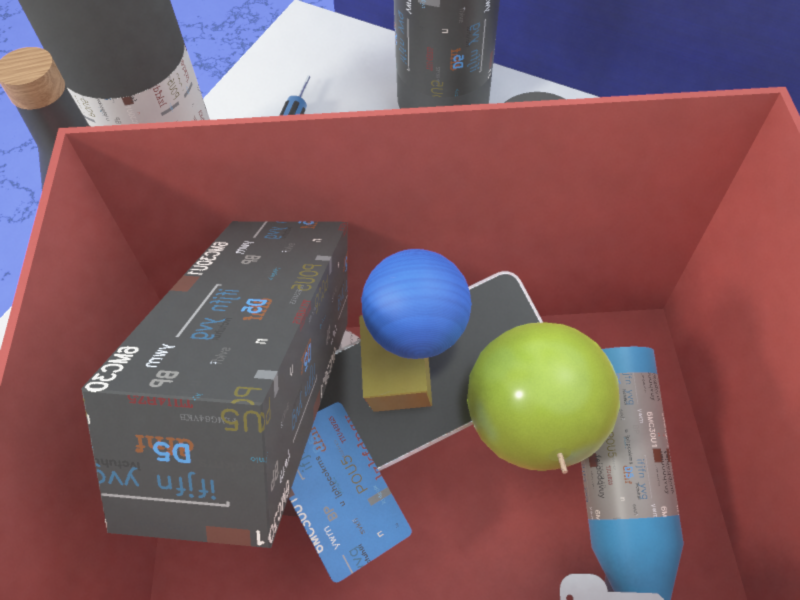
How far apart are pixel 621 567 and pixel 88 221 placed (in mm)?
348

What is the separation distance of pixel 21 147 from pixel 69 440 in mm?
1881

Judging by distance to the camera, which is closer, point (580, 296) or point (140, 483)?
point (140, 483)

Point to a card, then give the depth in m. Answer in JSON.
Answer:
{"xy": [344, 497], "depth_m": 0.408}

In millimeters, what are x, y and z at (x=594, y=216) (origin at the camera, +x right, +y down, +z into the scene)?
(123, -53, 463)

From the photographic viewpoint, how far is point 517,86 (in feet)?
2.31

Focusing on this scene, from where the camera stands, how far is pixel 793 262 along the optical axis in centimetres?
37.9

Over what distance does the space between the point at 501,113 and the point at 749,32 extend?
418mm

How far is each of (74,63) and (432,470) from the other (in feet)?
1.16

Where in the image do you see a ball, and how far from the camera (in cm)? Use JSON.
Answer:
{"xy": [416, 304], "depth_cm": 35.2}

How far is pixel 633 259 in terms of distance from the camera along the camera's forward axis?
19.93 inches

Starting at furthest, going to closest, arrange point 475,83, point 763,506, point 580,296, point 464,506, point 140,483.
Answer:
point 475,83, point 580,296, point 464,506, point 763,506, point 140,483

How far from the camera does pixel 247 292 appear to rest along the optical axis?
0.36m

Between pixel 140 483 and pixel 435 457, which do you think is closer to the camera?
pixel 140 483

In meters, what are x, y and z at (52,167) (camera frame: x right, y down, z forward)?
(-0.174, -0.066, 0.366)

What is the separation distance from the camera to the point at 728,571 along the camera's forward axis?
0.46 metres

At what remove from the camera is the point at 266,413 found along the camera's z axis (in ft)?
0.91

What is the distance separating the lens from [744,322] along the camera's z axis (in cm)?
43.6

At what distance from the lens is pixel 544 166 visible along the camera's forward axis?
42.0 centimetres
